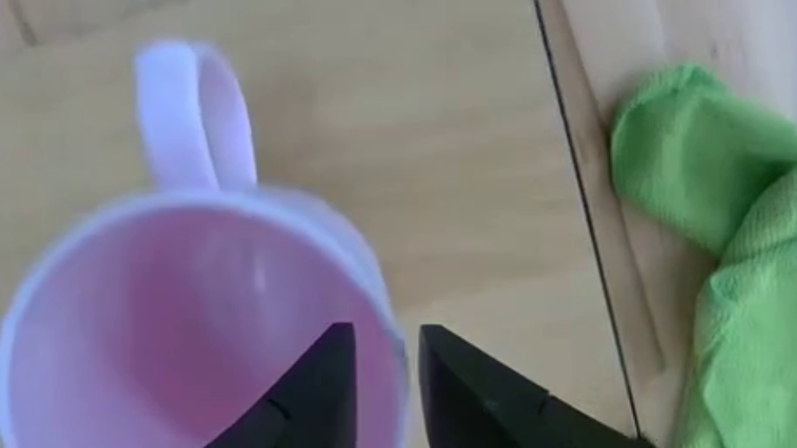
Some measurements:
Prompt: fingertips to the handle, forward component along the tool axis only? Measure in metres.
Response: 0.024 metres along the approach axis.

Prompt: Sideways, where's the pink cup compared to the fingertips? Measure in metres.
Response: Maybe 0.064 metres to the left.

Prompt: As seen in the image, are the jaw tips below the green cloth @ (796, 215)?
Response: Yes.

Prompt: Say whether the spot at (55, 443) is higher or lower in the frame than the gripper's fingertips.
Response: In the frame, the spot at (55, 443) appears lower than the gripper's fingertips.

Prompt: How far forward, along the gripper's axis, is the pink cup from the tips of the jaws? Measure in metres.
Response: 0.024 metres along the approach axis.

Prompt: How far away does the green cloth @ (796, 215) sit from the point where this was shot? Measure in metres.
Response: 0.210 metres.

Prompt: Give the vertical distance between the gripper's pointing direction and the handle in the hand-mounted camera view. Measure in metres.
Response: About 0.042 metres up.

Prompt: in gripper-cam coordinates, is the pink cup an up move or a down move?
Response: Shift down, then it points at the pink cup.

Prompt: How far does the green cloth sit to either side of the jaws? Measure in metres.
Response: I'd say 0.157 metres to the right.

